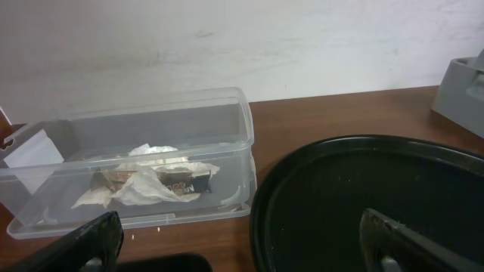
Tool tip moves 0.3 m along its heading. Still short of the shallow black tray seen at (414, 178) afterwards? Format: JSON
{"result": false}
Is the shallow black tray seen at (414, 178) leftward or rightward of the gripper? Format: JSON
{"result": "right"}
